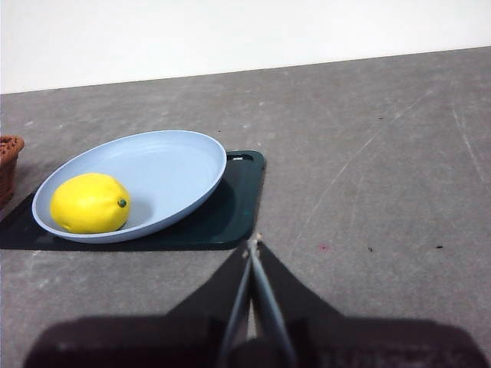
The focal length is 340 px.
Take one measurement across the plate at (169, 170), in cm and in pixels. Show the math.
Physical span ≈ 18.7 cm
Opposite edges: (35, 219), (225, 155)
Span in the image = √((225 - 35)² + (219 - 155)²) = 200 px
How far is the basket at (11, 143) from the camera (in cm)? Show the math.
Physical span ≈ 7.3 cm
Opposite edges: (12, 136), (12, 197)
Span in the image = 197 - 136 = 61 px
Depth = focal length · physical span / span in the image = 340 · 7.3 / 61 = 40.7 cm
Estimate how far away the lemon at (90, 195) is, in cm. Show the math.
Physical span ≈ 5.5 cm
Opposite edges: (90, 172), (90, 232)
Span in the image = 232 - 172 = 60 px
Depth = focal length · physical span / span in the image = 340 · 5.5 / 60 = 31.2 cm
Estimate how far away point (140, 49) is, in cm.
72.3
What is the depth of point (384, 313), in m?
0.24
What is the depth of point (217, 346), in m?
0.07
